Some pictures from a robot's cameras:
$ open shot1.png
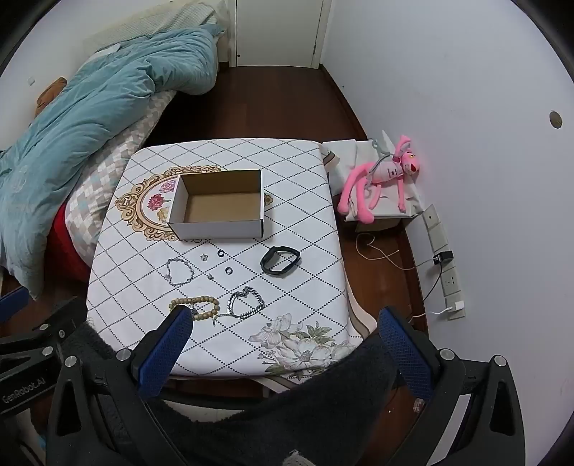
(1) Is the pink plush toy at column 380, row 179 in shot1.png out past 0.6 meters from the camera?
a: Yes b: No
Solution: a
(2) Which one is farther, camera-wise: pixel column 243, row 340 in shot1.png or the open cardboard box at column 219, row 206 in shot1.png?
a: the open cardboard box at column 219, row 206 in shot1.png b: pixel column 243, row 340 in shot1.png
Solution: a
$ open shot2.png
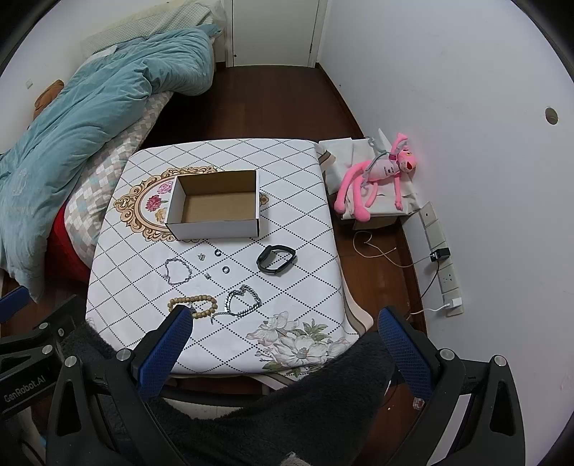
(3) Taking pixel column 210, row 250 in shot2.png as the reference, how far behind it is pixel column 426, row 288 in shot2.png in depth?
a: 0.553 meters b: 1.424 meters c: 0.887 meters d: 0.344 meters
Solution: d
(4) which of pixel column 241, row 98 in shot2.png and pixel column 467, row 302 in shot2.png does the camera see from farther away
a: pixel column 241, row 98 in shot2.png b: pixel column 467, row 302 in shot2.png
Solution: a
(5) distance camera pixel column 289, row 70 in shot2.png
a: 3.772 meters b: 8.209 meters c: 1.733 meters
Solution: c
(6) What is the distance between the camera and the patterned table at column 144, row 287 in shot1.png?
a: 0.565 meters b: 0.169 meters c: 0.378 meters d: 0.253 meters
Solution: c
